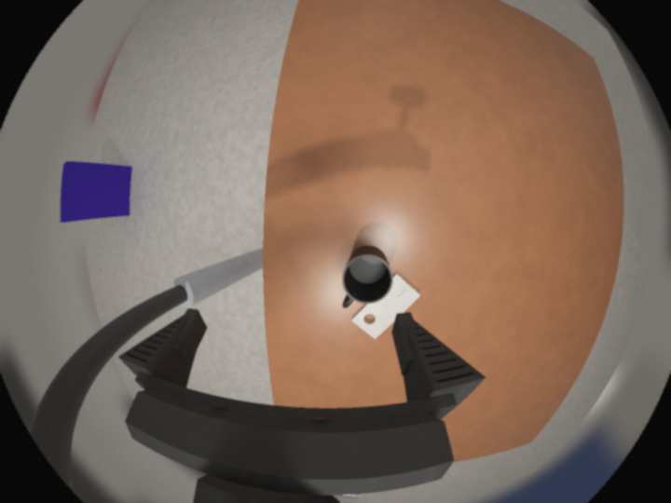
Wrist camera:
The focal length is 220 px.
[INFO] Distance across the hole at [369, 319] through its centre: 0.025 m
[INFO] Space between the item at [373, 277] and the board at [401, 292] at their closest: 0.012 m
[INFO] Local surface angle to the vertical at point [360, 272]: 90°
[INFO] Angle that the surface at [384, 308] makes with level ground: 0°
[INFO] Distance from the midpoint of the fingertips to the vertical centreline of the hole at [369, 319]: 0.158 m
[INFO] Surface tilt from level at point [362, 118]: 0°
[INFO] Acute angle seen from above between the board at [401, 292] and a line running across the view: 50°
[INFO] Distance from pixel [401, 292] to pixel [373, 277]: 0.063 m
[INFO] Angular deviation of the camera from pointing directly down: 13°
